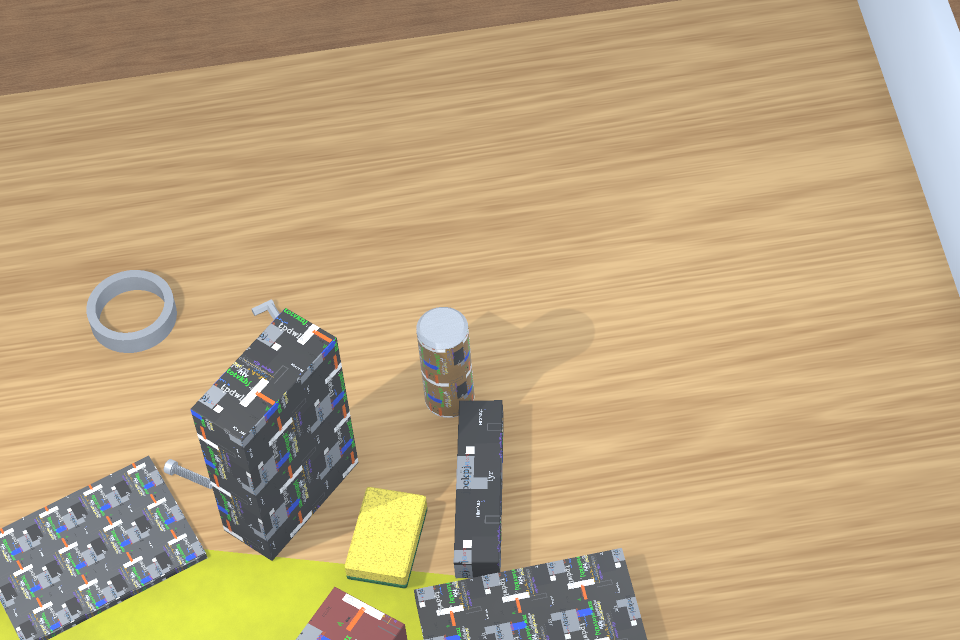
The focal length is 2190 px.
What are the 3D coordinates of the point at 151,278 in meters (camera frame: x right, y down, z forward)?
(-0.363, -0.046, 2.416)

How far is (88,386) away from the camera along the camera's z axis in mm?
2364

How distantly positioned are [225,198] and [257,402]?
502 millimetres

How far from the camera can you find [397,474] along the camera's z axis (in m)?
2.279

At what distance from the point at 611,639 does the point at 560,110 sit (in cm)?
70.6

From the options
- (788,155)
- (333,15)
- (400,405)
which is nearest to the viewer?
(400,405)

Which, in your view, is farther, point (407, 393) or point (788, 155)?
point (788, 155)

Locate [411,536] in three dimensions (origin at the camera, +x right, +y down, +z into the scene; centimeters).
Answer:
(-6.9, 21.8, 220.3)

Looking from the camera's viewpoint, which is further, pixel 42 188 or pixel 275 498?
pixel 42 188

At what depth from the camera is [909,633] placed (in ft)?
7.030

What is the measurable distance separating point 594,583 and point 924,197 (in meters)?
0.628

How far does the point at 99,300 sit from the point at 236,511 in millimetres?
356

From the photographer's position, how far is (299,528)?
2240 mm

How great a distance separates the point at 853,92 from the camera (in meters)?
2.558

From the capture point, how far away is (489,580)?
217.5 cm

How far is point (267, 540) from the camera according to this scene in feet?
7.183

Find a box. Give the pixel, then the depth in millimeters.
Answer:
(277,433), 2095 millimeters

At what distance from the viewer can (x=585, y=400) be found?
2.322 metres
